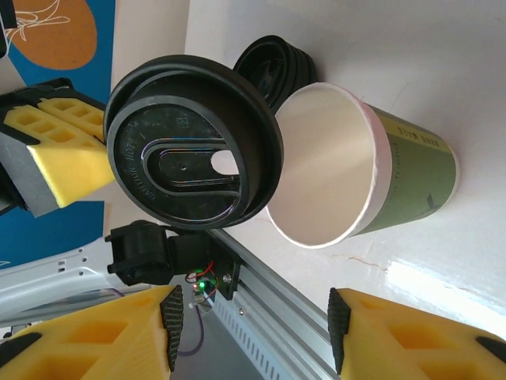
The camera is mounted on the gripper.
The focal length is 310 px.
| axial distance tip to the black plastic lid near <274, 66> | 26cm |
| in-hand camera vertical offset from the gripper axis to the black plastic lid near <274, 66> | 4cm up |
| the black plastic lid near <274, 66> left-right offset from the fingertips | 2cm to the right |
